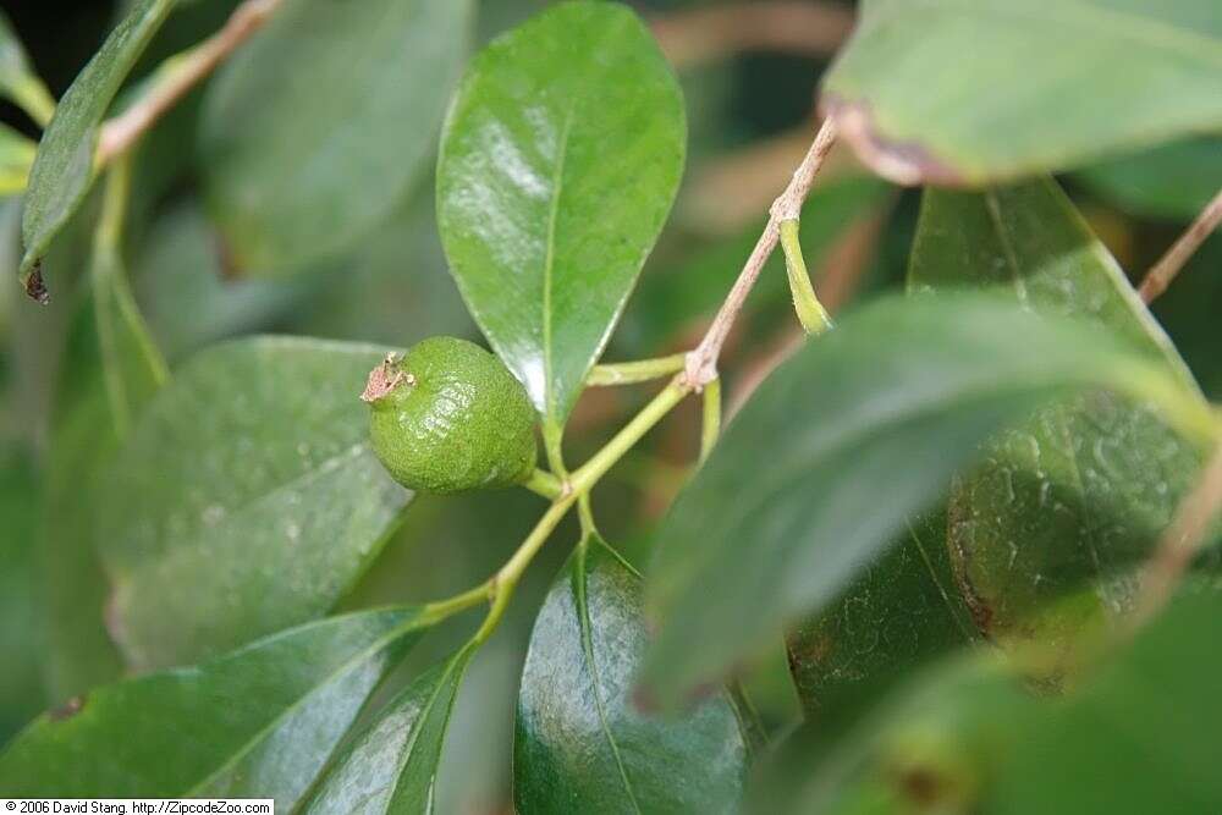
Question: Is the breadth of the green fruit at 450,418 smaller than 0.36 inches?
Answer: Nope.

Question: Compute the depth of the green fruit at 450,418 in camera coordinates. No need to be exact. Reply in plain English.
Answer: I'd estimate 10 inches.

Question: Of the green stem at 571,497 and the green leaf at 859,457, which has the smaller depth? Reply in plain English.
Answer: Going with the green leaf.

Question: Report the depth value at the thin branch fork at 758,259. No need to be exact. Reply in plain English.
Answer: The thin branch fork at 758,259 sits about 11 inches away.

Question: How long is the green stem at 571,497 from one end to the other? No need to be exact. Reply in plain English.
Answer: I'd guess 2 inches.

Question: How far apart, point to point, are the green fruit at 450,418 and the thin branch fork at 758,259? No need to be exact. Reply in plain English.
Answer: Straight line: 2 inches.

